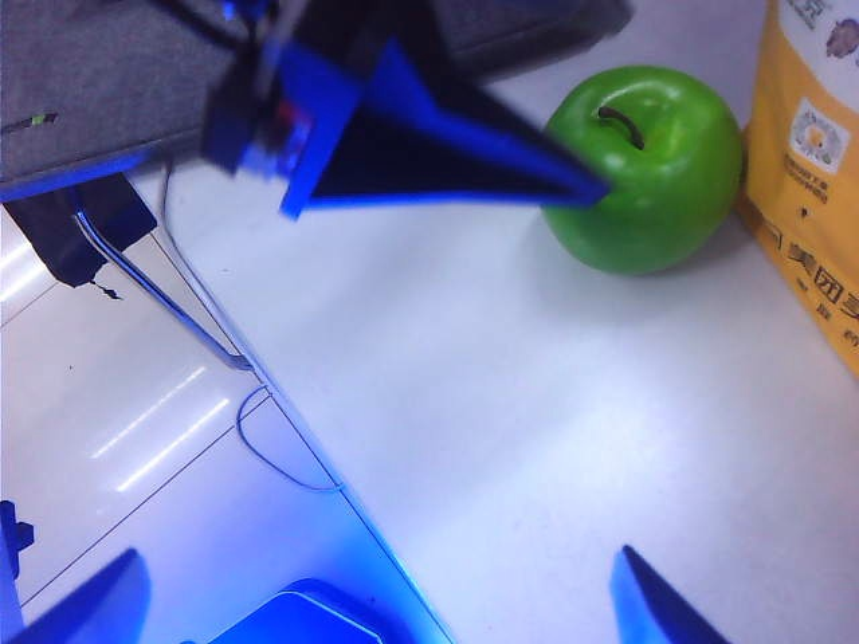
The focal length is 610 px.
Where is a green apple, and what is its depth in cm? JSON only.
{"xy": [651, 128], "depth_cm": 23.2}
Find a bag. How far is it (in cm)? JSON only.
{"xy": [800, 204], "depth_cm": 21.0}
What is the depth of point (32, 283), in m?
1.407
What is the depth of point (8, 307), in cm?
139.2
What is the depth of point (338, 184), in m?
0.158
